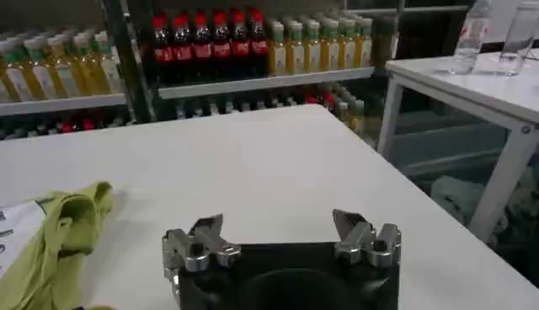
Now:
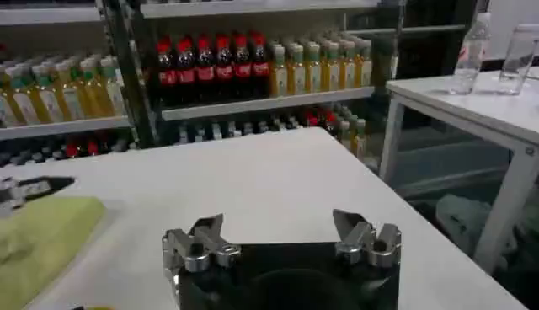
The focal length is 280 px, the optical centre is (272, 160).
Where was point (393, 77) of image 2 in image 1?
[393, 58]
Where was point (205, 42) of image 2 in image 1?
[203, 18]
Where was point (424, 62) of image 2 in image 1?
[424, 44]
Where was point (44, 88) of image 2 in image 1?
[37, 63]
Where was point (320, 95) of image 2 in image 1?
[319, 75]
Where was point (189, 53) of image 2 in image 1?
[186, 29]
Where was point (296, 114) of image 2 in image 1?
[294, 94]
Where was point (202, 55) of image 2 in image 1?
[199, 31]
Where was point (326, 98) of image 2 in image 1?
[325, 78]
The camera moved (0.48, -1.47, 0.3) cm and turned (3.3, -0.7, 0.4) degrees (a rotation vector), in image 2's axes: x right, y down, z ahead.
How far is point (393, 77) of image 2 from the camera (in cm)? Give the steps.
In image 1: (393, 58)
Lens distortion: small
Corrected for the turn = (393, 58) rotated by (-3.3, 0.7, -0.4) degrees = (394, 75)
Parallax in y = 75 - 77 = -2 px, too small to triangulate
Depth by eye ~ 108.9 cm
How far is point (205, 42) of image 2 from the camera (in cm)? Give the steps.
In image 1: (203, 18)
Lens distortion: small
Corrected for the turn = (203, 18) rotated by (-3.3, 0.7, -0.4) degrees = (208, 39)
Parallax in x = 208 - 205 = 3 px, too small to triangulate
Depth by eye ~ 101.5 cm
